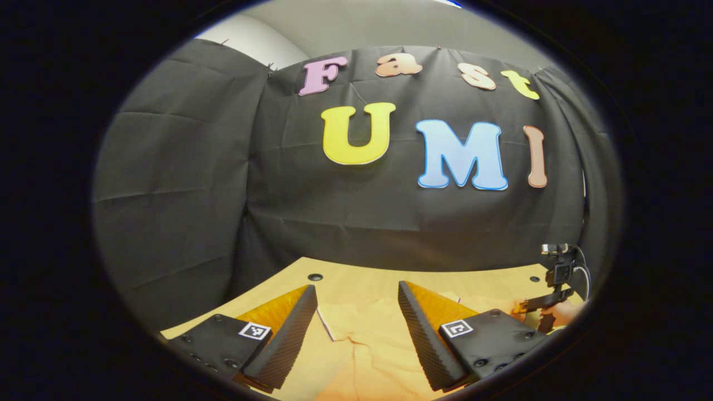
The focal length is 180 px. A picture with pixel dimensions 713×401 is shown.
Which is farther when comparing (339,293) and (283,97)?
(283,97)

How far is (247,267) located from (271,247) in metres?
0.288

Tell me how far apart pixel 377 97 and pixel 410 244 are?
73.6 cm

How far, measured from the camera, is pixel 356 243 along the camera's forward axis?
0.733 metres

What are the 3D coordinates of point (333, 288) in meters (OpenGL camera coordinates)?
(-0.078, -0.325, -0.550)

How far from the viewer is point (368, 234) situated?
714 mm

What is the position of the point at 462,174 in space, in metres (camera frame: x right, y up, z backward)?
(0.396, 0.133, -0.577)

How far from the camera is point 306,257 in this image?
2.629ft

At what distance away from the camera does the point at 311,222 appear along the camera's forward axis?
0.789m

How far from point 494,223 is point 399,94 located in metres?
0.738

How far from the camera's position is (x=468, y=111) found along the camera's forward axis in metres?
0.534

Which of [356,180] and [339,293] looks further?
[356,180]

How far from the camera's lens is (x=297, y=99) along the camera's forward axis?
77.7 centimetres

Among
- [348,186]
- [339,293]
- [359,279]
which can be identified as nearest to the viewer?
[339,293]

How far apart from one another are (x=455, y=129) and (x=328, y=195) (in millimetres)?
617

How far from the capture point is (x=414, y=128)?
0.625m

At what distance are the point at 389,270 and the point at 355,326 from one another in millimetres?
359

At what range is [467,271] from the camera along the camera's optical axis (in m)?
0.603

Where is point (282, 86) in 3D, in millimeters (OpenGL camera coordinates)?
(-464, 849, -806)

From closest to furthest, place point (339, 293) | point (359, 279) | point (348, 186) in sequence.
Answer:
point (339, 293) < point (359, 279) < point (348, 186)

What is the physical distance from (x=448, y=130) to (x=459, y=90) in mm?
265

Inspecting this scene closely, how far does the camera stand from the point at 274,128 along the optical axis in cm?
82.5

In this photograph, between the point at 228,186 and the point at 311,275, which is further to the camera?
the point at 228,186
